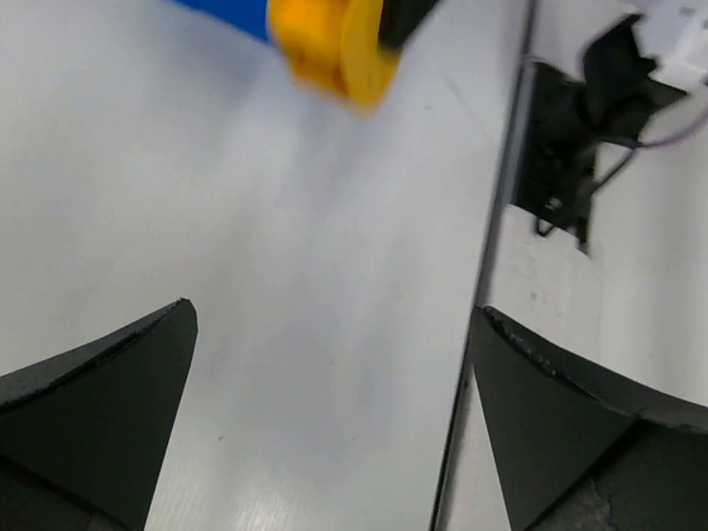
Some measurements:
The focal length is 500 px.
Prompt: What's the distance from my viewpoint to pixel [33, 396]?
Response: approximately 3.1 in

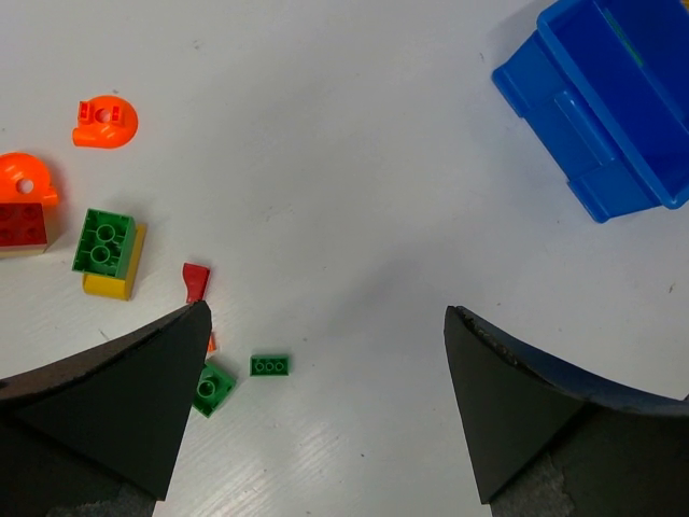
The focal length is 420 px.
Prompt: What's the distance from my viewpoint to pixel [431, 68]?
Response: approximately 16.3 in

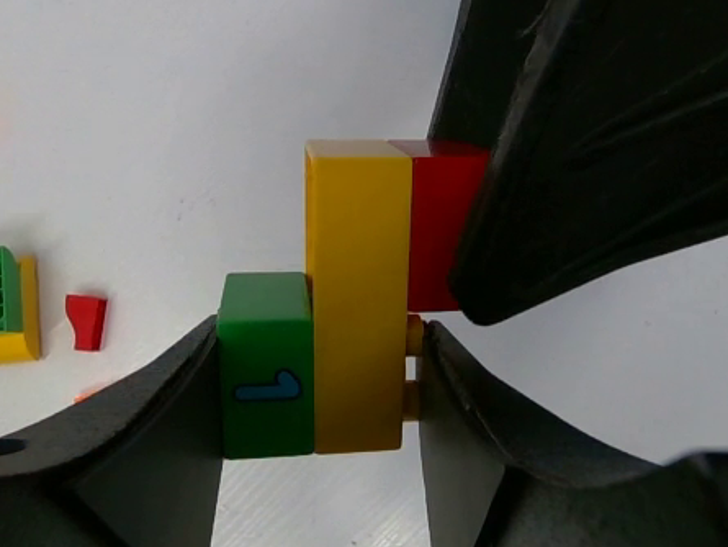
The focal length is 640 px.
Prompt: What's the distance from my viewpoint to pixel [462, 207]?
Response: approximately 5.0 in

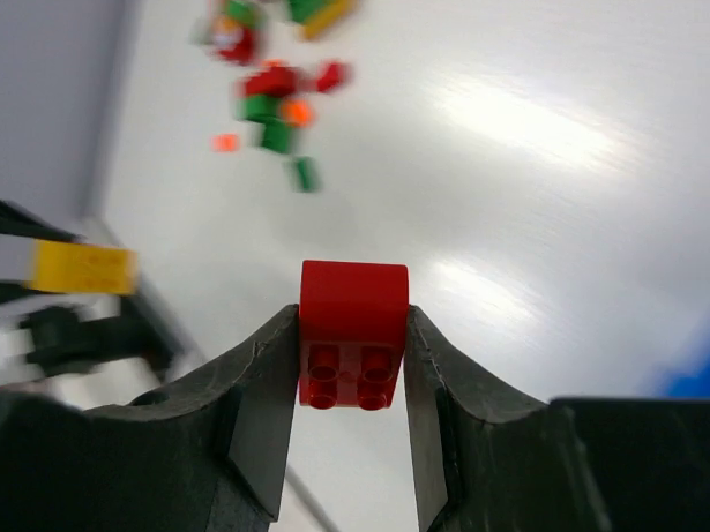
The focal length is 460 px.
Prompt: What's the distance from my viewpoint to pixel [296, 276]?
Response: approximately 17.7 in

